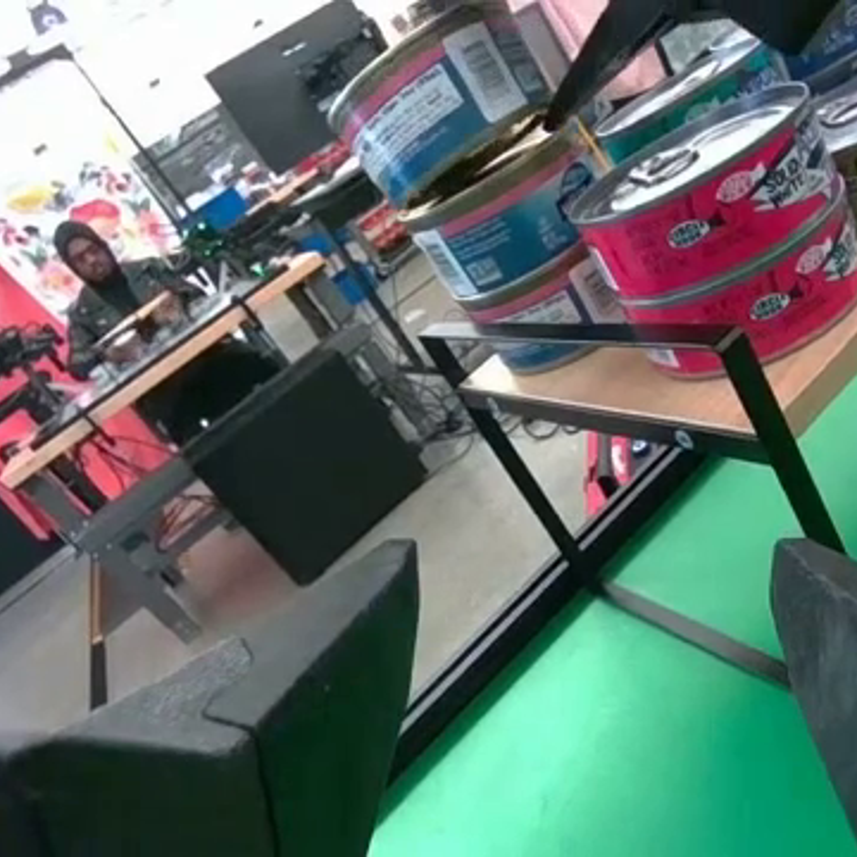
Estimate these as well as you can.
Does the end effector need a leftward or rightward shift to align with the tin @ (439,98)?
left
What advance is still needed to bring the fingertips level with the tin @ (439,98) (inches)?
8.4
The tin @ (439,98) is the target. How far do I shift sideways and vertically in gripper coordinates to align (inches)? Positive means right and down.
-1.7, -3.0
